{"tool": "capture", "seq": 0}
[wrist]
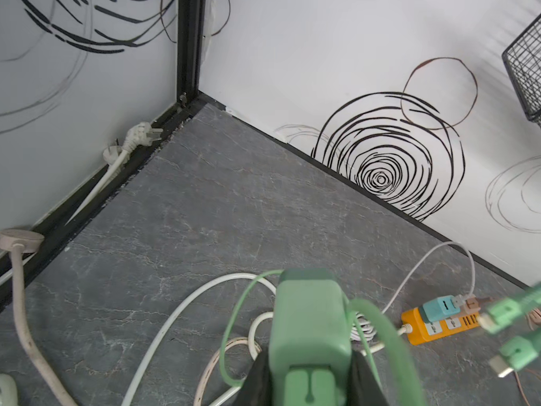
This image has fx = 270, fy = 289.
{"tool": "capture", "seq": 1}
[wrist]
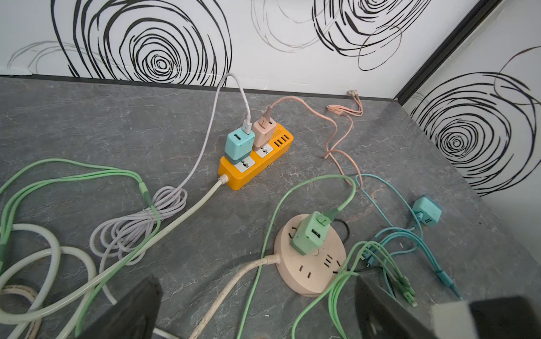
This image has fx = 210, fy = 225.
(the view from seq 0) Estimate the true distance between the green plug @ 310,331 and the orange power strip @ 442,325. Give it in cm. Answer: 44.0 centimetres
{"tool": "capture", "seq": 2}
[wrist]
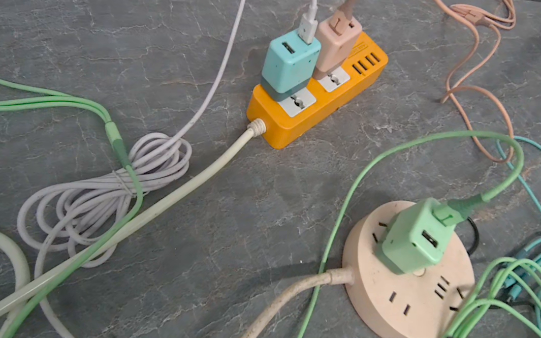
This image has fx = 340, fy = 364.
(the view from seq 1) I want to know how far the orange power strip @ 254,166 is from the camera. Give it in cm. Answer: 34.6 centimetres
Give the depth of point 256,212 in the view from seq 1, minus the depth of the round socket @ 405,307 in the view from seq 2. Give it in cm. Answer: 9.0 centimetres
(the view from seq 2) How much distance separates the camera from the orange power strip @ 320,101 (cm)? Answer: 30.5 centimetres
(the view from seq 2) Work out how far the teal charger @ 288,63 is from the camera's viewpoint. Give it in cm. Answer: 25.6 centimetres
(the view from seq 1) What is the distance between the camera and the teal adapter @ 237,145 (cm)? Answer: 30.0 centimetres
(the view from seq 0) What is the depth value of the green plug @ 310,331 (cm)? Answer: 8.0 centimetres
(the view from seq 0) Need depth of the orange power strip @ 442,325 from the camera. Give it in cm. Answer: 39.1 centimetres
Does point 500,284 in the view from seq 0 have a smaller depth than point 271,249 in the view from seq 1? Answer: no
